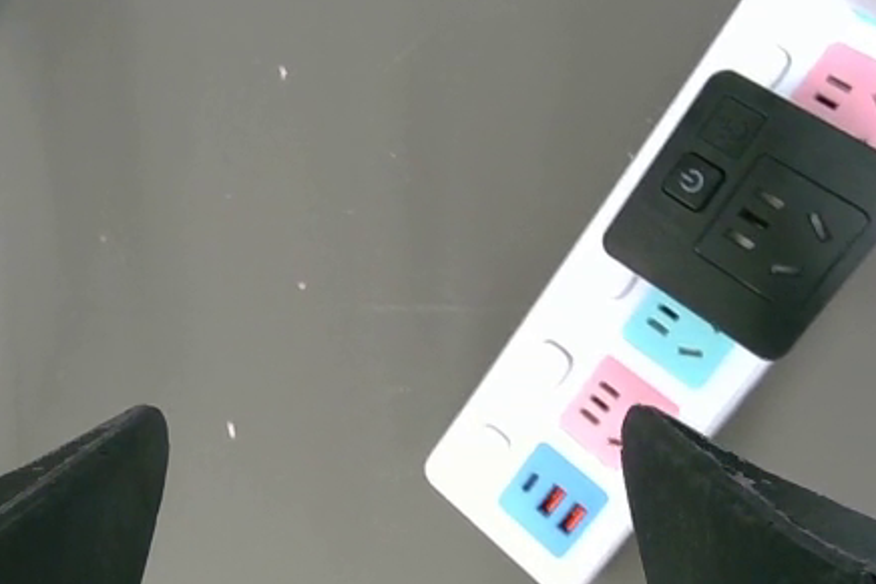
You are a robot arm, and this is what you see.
Want the white power strip farther from the image centre? Push it from which side, right or left? -> left
If a box is put right beside the white power strip on its left-hand side in the picture, is it horizontally closer to the black cube adapter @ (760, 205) than the white power strip is? -> no
With y measured upward from the image's bottom edge, is the y of the black cube adapter greater than the y of the white power strip? -> yes
